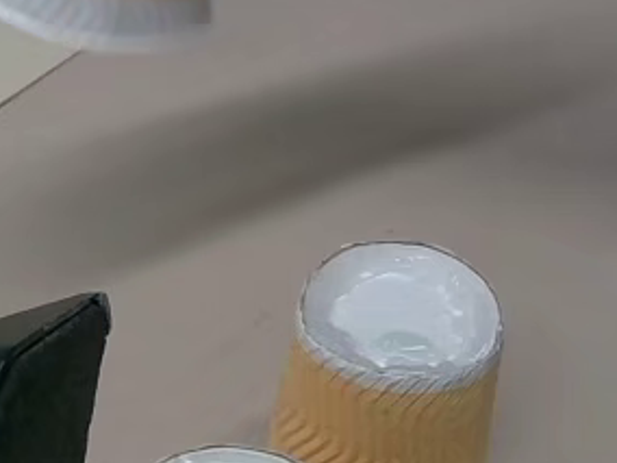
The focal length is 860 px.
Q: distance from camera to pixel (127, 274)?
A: It's roughly 337 mm from the lens.
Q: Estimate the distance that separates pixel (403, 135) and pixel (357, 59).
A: Looks like 76 mm.
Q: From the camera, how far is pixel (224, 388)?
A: Depth: 295 mm.
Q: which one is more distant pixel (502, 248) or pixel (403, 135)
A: Probably pixel (403, 135).
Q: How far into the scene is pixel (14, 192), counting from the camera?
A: 375 mm.
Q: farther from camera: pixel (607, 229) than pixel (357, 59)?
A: nope
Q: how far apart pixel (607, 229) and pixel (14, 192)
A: It comes to 258 mm.
